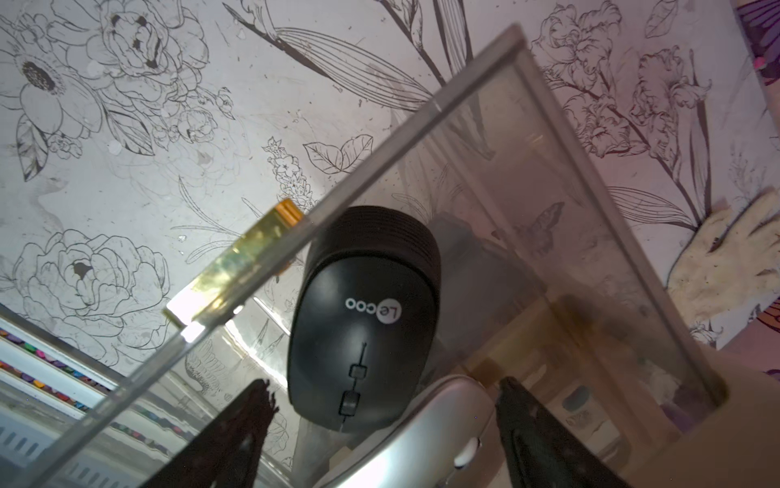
Operator: How far left or right should I steer the arm to line up with the black mouse at x=334, y=343? Round it.
Robot: 0.02 meters to the left
Operator: How far back from the lens is the black mouse at x=334, y=343? Round it.
Robot: 0.11 meters
